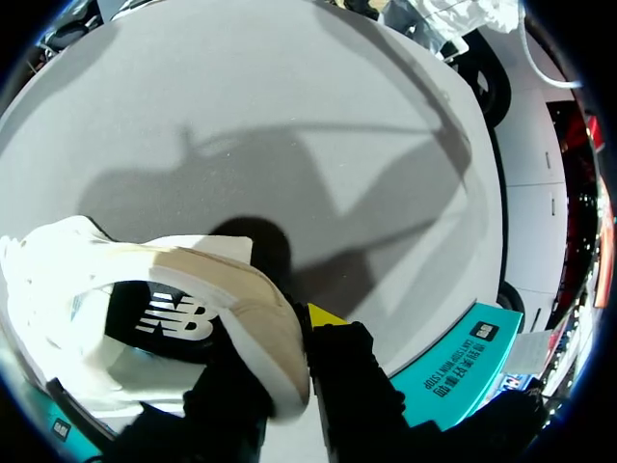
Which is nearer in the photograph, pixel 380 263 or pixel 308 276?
pixel 308 276

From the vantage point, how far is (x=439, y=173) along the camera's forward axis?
24.5cm

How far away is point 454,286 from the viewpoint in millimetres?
272

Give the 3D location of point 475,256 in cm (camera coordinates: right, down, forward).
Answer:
(36.0, 5.2, 30.7)

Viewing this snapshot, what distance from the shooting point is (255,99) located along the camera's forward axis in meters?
0.152

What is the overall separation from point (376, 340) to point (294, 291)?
0.129 meters

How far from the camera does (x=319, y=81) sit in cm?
17.3

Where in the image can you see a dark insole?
(169,319)

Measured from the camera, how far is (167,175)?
13.0cm

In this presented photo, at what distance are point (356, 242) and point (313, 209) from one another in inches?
2.11

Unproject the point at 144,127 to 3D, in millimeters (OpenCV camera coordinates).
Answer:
(-134, -88, 117)

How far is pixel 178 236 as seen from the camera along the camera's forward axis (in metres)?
0.133

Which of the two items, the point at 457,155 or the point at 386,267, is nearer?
the point at 386,267

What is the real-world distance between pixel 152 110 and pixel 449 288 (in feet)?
1.481

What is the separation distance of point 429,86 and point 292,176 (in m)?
0.343

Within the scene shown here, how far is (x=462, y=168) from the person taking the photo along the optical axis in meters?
0.278

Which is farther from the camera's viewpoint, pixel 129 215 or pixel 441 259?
pixel 441 259

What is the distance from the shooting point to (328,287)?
0.593 feet
